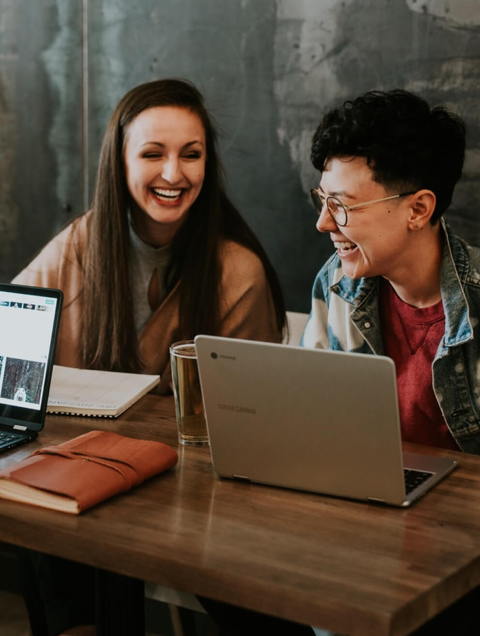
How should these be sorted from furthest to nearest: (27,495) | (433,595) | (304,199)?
1. (304,199)
2. (27,495)
3. (433,595)

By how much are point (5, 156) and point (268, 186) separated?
1000 mm

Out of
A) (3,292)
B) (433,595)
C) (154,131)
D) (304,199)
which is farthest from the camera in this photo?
(304,199)

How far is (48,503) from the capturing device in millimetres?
1262

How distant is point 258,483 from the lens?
4.50 feet

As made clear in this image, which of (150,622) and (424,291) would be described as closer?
(424,291)

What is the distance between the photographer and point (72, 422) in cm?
165

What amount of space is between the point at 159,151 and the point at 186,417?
0.94m

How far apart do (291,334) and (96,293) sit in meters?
0.60

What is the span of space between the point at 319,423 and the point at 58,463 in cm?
39

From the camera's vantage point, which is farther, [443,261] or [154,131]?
[154,131]

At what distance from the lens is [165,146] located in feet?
7.41

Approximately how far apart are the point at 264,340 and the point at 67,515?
45.8 inches

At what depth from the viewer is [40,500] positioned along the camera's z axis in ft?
4.16

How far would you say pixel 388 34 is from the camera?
2420 mm

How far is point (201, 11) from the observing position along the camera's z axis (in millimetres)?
2707

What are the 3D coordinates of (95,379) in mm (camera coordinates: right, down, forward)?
(-292, 125, 1844)

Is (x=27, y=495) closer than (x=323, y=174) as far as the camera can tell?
Yes

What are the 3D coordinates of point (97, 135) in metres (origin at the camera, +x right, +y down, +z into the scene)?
(-0.46, -0.59, 2.95)

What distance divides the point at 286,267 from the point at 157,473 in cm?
143

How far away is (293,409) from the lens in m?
1.29

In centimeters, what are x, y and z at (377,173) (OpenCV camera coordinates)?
(26, -27, 171)

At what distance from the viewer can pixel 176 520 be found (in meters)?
1.23
